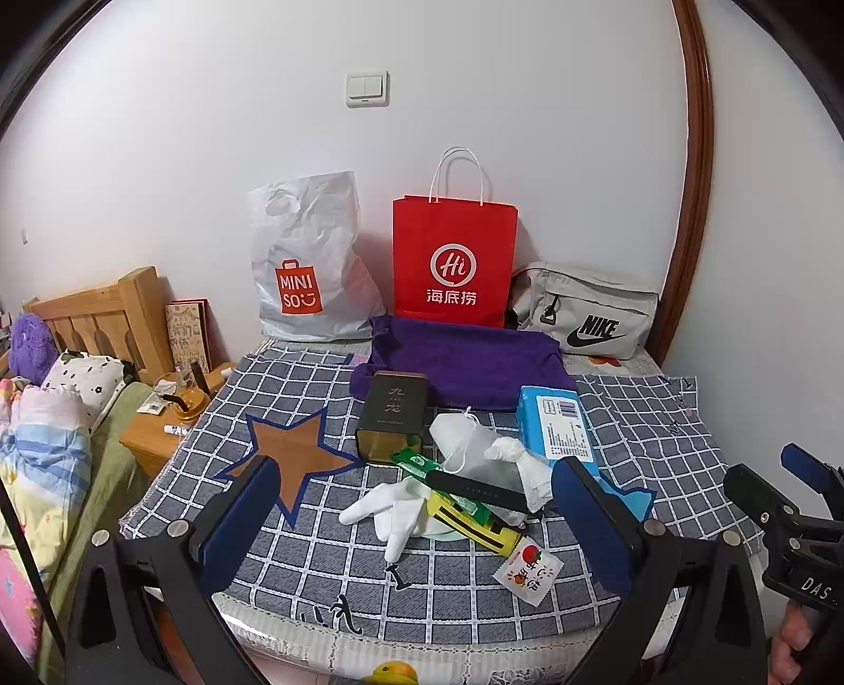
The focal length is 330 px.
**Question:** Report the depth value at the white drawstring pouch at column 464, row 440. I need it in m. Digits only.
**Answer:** 0.338

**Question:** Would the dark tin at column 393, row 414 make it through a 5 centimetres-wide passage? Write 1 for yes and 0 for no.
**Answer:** 0

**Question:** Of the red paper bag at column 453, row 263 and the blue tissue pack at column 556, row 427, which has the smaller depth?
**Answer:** blue tissue pack

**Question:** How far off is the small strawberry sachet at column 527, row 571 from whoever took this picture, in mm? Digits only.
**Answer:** 273

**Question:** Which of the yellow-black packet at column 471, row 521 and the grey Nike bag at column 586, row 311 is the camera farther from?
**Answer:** grey Nike bag

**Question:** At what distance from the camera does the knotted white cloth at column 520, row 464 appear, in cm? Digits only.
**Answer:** 32.1

